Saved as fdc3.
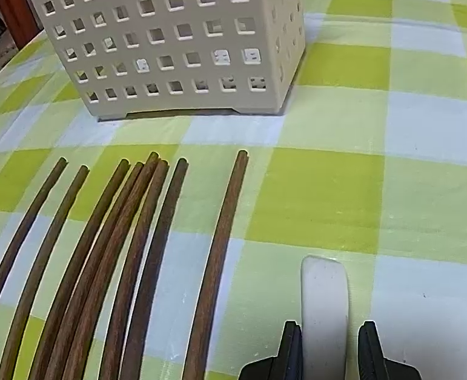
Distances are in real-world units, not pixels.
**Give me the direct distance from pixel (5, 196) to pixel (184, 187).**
153 millimeters

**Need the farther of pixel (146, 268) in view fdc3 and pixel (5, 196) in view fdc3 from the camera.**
pixel (5, 196) in view fdc3

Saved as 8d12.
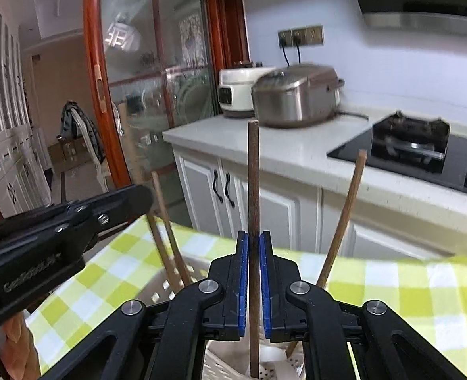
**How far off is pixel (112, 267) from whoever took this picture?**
438 millimeters

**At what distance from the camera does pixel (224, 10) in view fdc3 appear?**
166 millimeters

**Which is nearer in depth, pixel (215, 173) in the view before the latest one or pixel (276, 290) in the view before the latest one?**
pixel (276, 290) in the view before the latest one

